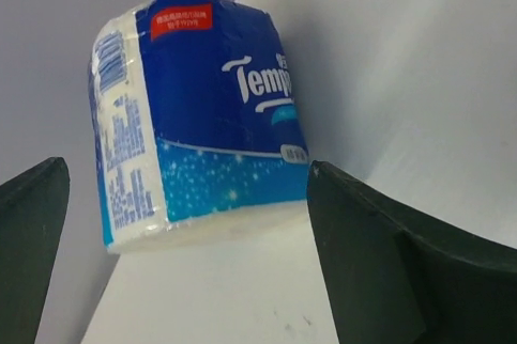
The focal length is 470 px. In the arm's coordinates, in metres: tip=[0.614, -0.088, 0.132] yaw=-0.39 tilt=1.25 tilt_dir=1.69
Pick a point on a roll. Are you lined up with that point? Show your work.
Roll: at (201, 147)
Spot straight below the gripper: (398, 165)
Gap right in the image ≈ -0.041 m
Gap up in the image ≈ 0.008 m
Image right, in the arm's axes = (cos(yaw), sin(yaw)) = (cos(-0.39), sin(-0.39)) = (0.925, -0.380)
Image up, in the arm's axes = (-sin(yaw), cos(yaw)) = (0.380, 0.925)
Move = gap right × image right + gap up × image up = -0.041 × (0.925, -0.380) + 0.008 × (0.380, 0.925) = (-0.035, 0.023) m
Goal = tip + move = (0.614, -0.088) + (-0.035, 0.023) = (0.579, -0.065) m
Distance to move = √((-0.035)² + 0.023²) = 0.042 m
Lined up (within 0.02 m)? 0.042 ≥ 0.02, so no
